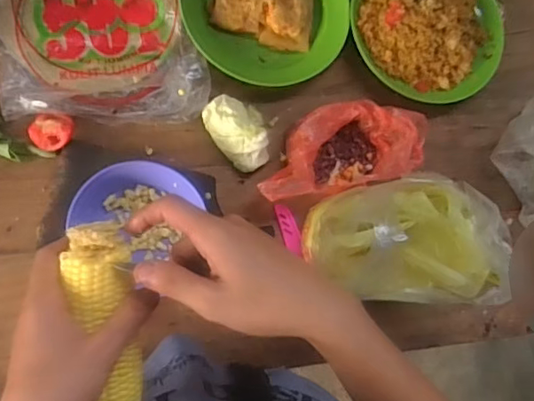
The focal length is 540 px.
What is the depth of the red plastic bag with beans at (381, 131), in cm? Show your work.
Opposite edges: (257, 185), (424, 142)
Actual size ~ 21.0 cm
Apparent size = sqrt((424 - 257)**2 + (185 - 142)**2) = 172 px
Depth = focal length * actual size / apparent size = 540 * 21.0 / 172 = 65.9 cm
